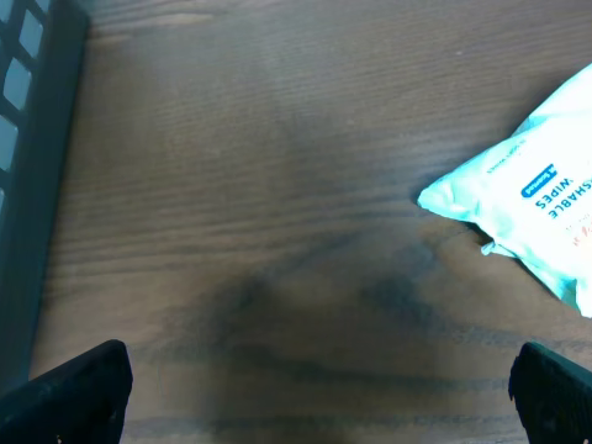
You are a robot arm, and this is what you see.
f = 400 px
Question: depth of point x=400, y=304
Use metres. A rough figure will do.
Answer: 0.18 metres

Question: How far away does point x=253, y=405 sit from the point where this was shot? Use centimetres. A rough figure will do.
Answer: 18 centimetres

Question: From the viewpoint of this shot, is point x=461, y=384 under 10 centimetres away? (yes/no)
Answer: no

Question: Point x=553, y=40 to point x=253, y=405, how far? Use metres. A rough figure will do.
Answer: 0.26 metres

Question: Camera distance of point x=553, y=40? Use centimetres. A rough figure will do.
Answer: 22 centimetres

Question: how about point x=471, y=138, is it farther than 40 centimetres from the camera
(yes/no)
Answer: no

